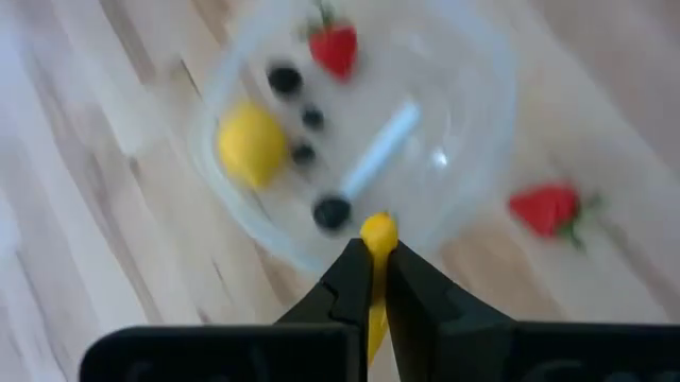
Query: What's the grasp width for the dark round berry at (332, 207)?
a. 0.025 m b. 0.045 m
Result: a
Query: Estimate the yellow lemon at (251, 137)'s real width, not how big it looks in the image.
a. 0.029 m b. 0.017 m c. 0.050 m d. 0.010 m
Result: c
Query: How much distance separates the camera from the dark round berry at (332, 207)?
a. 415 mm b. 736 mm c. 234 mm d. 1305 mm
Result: c
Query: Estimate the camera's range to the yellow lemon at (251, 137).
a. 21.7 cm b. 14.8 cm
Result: a
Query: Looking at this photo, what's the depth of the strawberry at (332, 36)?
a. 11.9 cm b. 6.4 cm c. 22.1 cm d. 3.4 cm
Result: c
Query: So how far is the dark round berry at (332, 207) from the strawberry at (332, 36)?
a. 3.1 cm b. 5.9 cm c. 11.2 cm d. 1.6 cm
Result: c
